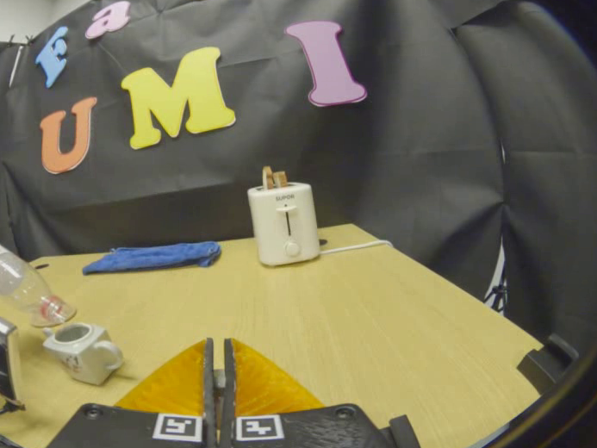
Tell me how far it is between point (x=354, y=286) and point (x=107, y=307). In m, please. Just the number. 0.400
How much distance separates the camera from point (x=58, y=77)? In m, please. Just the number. 0.676
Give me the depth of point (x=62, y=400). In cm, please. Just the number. 12.8
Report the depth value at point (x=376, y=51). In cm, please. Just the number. 60.1
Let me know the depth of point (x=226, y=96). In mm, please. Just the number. 678
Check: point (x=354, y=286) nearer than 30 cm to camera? no
